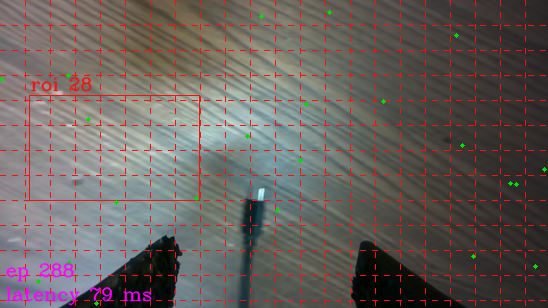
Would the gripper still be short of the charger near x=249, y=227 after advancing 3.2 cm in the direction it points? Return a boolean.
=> True
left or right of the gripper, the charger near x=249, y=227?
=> Left
